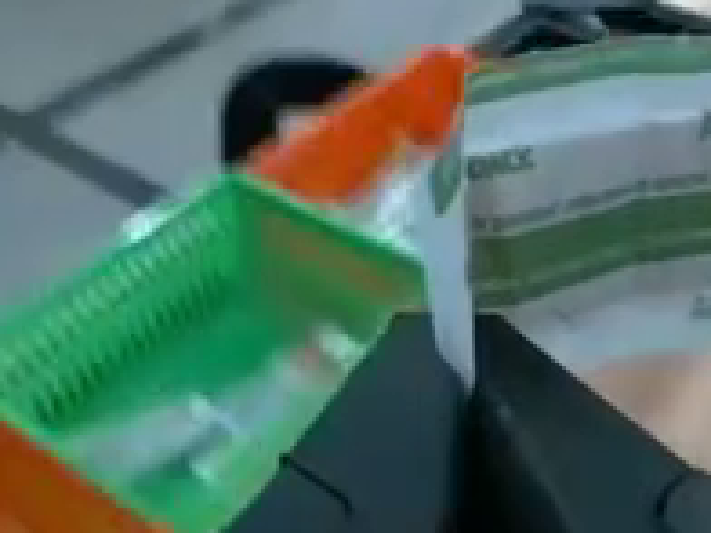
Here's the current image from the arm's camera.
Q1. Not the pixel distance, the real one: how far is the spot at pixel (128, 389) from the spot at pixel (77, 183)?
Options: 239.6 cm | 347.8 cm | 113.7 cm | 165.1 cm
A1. 165.1 cm

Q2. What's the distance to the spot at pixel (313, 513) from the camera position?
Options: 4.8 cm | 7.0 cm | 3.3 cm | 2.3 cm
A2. 7.0 cm

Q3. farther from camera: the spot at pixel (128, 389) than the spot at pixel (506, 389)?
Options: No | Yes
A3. Yes

